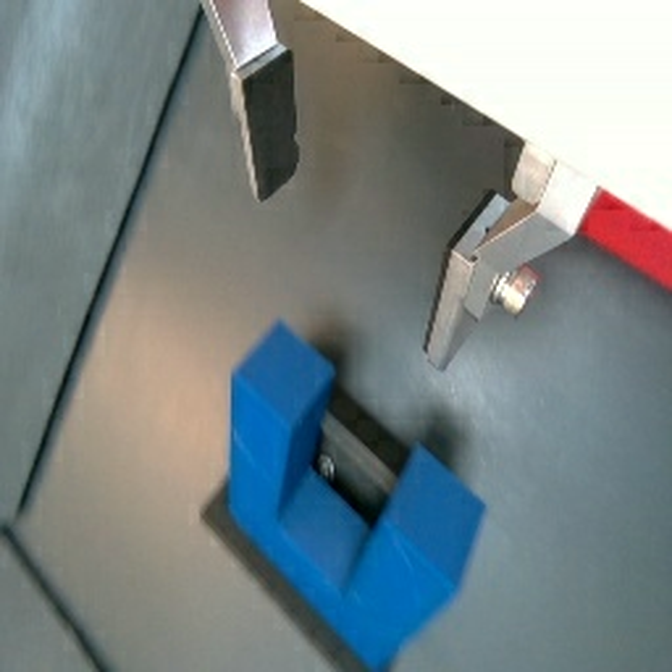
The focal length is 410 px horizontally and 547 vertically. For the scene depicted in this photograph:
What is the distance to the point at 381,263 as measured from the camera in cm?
23.6

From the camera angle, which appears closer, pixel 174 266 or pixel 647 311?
pixel 647 311

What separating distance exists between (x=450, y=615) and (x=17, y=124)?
0.338m

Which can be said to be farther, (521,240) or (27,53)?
(27,53)

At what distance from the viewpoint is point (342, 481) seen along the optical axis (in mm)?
236

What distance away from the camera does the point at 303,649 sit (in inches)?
9.86

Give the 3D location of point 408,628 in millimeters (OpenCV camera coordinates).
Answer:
(32, 89, 164)

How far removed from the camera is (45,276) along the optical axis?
0.280 m

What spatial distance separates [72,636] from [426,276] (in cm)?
31.9

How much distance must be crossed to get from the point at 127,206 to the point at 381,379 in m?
0.199

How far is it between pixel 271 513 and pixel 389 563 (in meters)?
0.067

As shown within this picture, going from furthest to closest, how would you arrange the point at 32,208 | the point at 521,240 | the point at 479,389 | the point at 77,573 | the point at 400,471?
the point at 77,573, the point at 32,208, the point at 479,389, the point at 400,471, the point at 521,240

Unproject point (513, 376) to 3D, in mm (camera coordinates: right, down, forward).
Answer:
(97, 16, 214)

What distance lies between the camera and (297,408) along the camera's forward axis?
157mm

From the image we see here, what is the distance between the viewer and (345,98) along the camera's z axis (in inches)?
9.58

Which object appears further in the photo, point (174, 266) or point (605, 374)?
point (174, 266)

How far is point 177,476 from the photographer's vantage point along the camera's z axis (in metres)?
0.280

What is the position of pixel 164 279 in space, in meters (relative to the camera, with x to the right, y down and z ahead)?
(-0.114, -0.029, 0.283)

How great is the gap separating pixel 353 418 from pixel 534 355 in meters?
0.097

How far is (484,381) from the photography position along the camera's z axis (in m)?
0.219

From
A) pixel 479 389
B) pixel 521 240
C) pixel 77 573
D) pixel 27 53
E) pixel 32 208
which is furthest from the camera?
pixel 77 573

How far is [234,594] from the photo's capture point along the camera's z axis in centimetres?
26.5

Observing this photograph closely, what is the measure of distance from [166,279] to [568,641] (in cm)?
28.6
